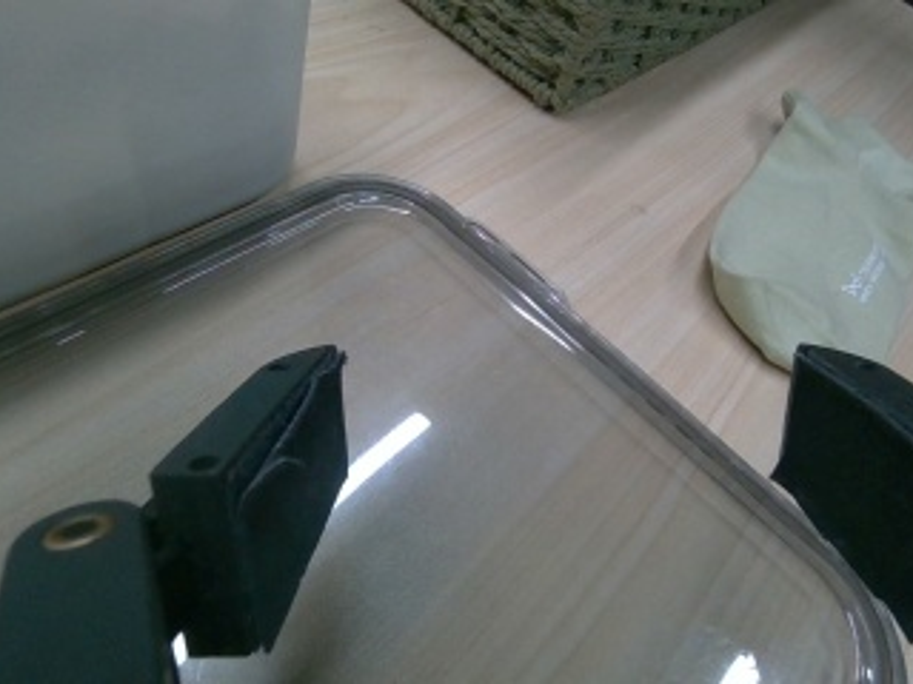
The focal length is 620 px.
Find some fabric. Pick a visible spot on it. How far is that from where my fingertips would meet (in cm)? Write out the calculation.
Where the fingertips would meet: pixel (559, 383), depth ≈ 11.4 cm
Fabric: pixel (840, 209), depth ≈ 26.4 cm
Ahead = object depth - fingertip depth = 26.4 - 11.4 = 15.0 cm
Right of the fingertips ≈ 13.4 cm
Down from the fingertips ≈ -6.5 cm
Total distance = sqrt(ahead^2 + right^2 + down^2) = sqrt(15.0^2 + 13.4^2 + (-6.5)^2) = 21.1 cm
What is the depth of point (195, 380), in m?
0.144
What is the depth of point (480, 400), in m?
0.162
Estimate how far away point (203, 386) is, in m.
0.143
